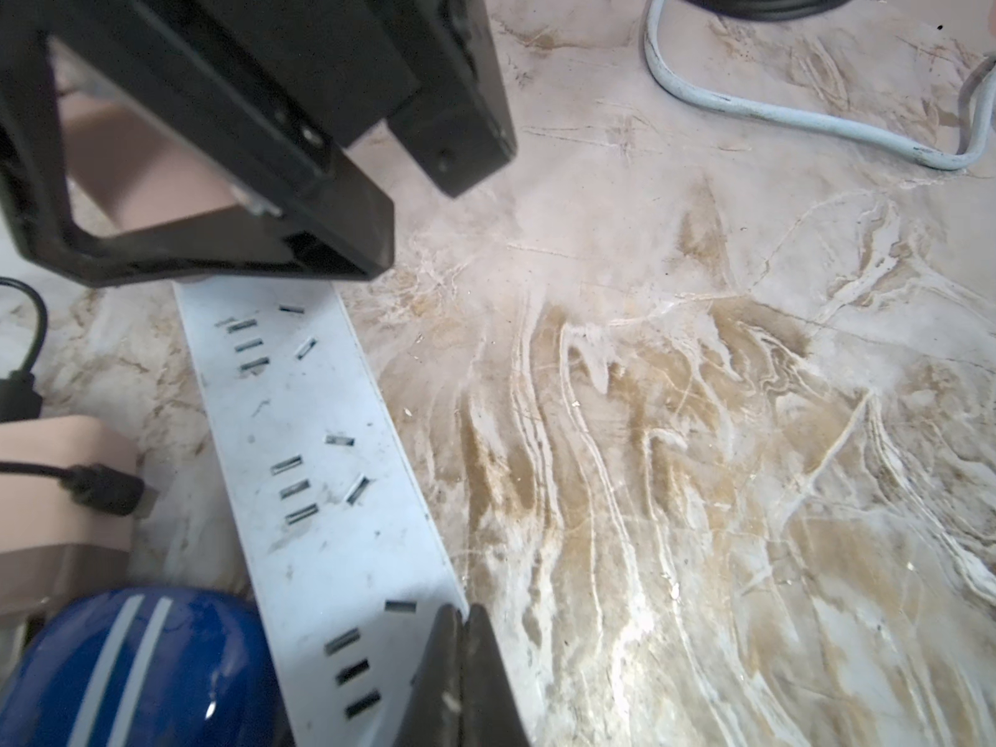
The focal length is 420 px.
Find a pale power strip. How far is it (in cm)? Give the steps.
Position in the image: (315, 485)
Endpoints: (237, 527), (414, 479)
Size in pixels = √((414 - 237)² + (527 - 479)²) = 183 px
Physical size ≈ 4.4 cm
Distance = focal length · physical size / size in pixels = 420 · 4.4 / 183 = 10.1 cm
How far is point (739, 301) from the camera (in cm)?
18.5
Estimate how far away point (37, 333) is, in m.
0.13
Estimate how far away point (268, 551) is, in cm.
10.0
